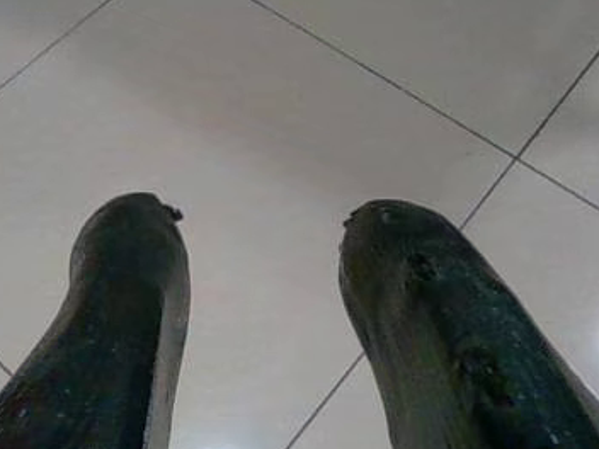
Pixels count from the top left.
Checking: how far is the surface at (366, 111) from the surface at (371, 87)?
about 3.6 centimetres
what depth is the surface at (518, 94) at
about 87.2 centimetres
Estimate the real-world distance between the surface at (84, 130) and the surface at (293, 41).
about 29.7 centimetres
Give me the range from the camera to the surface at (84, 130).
about 84.2 centimetres
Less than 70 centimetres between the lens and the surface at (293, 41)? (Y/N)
N
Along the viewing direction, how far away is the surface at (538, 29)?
about 90.6 centimetres
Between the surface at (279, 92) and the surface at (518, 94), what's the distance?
about 29.2 centimetres
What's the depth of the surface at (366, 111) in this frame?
about 86.1 centimetres
